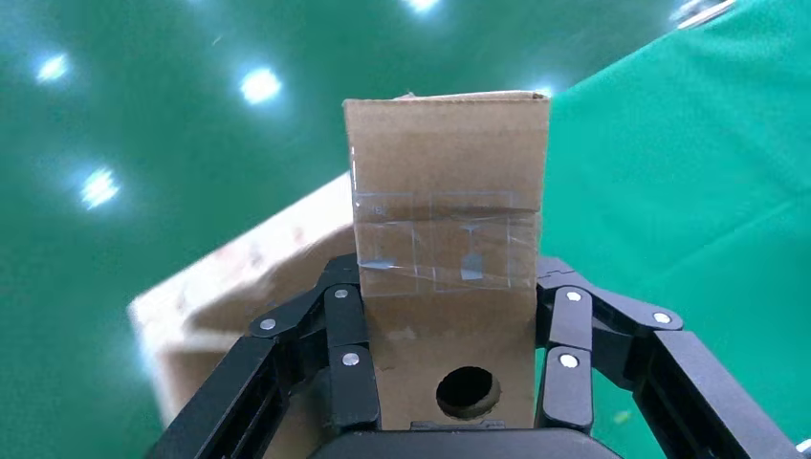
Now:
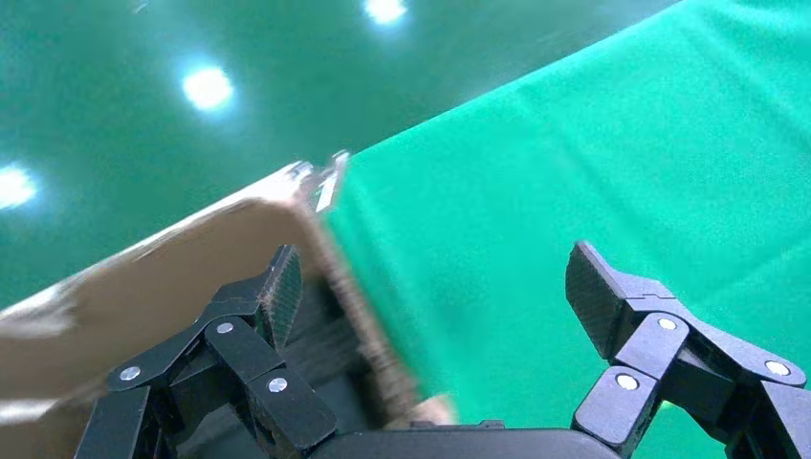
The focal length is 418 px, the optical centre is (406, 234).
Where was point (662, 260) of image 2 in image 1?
[653, 220]
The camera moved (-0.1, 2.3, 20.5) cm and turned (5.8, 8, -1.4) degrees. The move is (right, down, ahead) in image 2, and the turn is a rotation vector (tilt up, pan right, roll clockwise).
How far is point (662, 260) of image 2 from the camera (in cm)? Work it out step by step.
Same point in image 1: (653, 220)
Lens distortion: small
With the camera's turn undone = (653, 220) rotated by (-5.8, -8, 1.4) degrees = (580, 267)
Shift in x = 580 - 662 = -82 px
Pixels from centre = 580 - 406 = 174 px
Depth = (focal length * move right - pixels from centre * move ahead) / shift = (418 * (-0.1) - 174 * 20.5) / (-82) = (-41.8 - 3567) / (-82) = -3608.8 / (-82) = 44.0 cm
